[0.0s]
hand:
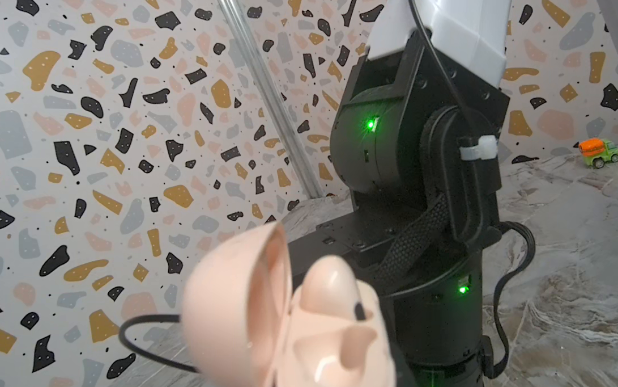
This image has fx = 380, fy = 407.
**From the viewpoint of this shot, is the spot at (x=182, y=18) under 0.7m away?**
No

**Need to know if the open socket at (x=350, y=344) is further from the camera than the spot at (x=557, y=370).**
No

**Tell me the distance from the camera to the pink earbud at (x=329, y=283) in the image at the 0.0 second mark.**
0.083m

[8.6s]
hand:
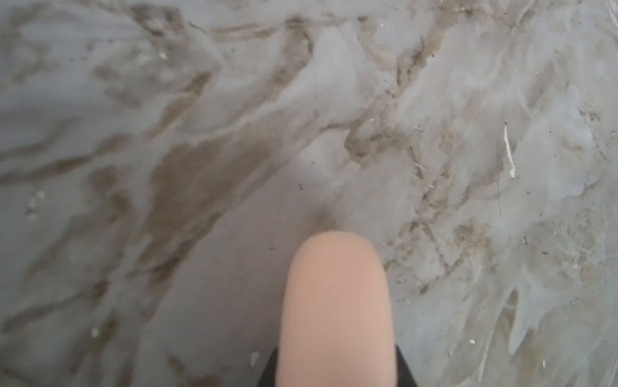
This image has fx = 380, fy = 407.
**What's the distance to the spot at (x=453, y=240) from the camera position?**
0.129m

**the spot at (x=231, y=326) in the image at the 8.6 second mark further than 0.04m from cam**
Yes

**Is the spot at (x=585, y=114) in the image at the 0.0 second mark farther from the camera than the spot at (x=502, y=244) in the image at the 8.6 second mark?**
Yes

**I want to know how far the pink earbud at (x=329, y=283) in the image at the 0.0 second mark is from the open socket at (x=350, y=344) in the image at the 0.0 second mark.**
0.013m

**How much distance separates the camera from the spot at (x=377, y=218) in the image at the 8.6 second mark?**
0.116m

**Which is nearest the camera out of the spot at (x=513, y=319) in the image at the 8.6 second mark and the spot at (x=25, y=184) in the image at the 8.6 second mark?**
The spot at (x=25, y=184) in the image at the 8.6 second mark

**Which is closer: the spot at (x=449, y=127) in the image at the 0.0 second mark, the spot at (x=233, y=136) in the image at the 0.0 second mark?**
The spot at (x=449, y=127) in the image at the 0.0 second mark

